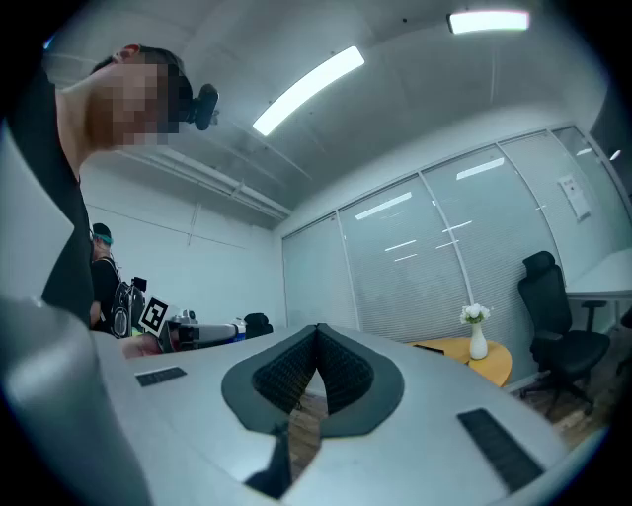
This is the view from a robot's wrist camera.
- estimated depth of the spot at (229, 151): 1.75 meters
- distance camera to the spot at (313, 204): 2.17 meters
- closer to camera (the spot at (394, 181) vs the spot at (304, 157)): the spot at (394, 181)
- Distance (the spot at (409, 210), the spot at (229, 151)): 2.48 meters
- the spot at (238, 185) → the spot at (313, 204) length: 1.07 meters
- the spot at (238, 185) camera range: 1.66 meters
